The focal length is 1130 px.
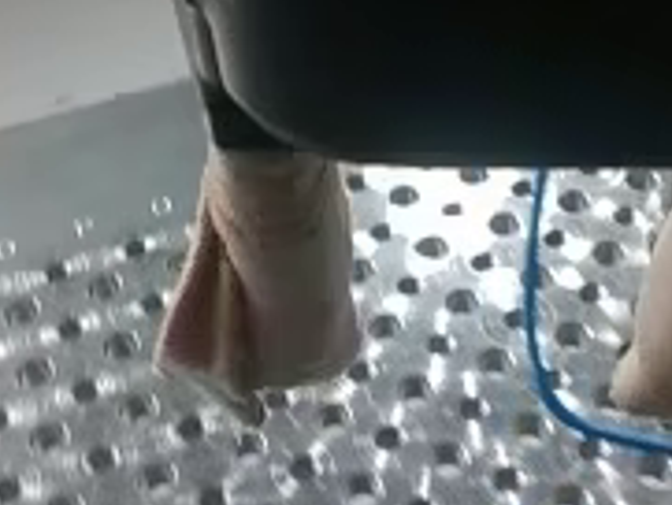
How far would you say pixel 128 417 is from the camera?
0.867 feet

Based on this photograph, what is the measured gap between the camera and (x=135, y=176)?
0.32 m

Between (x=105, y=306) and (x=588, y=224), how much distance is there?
12.3cm

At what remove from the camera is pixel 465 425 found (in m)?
0.25

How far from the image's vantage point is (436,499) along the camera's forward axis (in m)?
0.24

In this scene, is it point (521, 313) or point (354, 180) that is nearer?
point (521, 313)

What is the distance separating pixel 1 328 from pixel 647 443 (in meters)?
0.16

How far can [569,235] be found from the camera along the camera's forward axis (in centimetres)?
28.4

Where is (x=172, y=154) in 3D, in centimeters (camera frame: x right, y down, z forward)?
(-4.5, -2.7, 31.9)

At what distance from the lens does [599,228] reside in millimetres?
284

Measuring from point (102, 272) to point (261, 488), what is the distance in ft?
0.26

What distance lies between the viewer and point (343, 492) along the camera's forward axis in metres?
0.24

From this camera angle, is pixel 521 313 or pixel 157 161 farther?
pixel 157 161

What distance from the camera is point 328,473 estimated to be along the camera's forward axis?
0.24 meters

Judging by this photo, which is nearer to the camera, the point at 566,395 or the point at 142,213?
the point at 566,395

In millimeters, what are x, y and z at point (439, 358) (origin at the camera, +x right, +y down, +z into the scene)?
(24, 25, 263)

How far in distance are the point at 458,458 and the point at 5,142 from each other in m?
0.17
